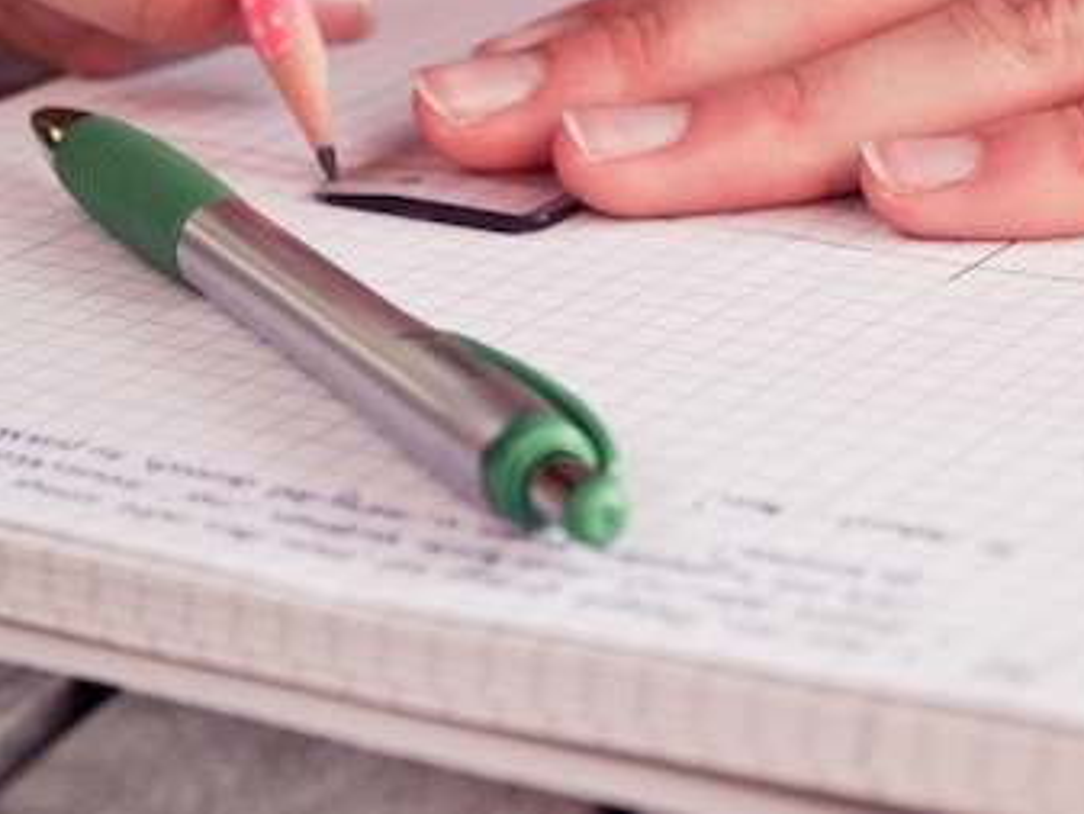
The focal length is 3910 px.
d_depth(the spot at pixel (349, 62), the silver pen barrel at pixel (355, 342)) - 19.9 cm.
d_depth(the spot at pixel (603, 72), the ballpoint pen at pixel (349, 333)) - 12.7 cm.
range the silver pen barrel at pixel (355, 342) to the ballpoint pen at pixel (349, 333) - 0.3 cm.
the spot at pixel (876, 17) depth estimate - 71.1 cm.
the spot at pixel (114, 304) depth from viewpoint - 62.2 cm.
